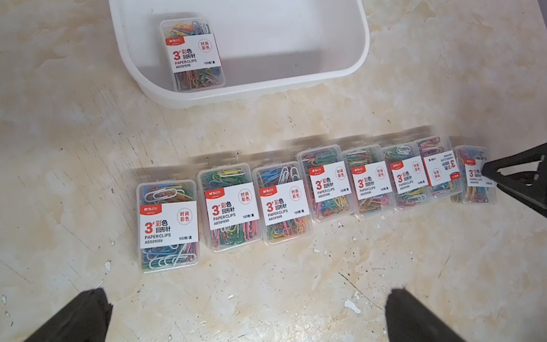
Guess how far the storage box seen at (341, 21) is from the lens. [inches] About 13.0 inches from the camera.
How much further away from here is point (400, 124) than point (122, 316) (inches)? About 5.6 inches further away.
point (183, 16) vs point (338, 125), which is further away The farther one is point (338, 125).
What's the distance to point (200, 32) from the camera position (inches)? Approximately 10.7 inches.
